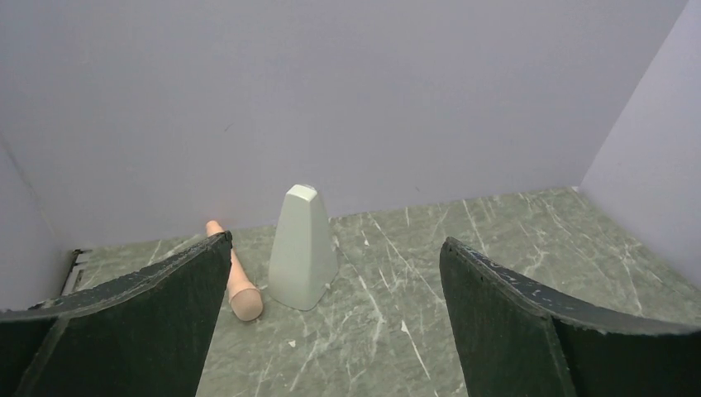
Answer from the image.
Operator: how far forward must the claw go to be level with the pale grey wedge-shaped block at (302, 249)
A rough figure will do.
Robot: Approximately 20 centimetres.
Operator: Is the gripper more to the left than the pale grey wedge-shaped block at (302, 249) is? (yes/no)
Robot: No.
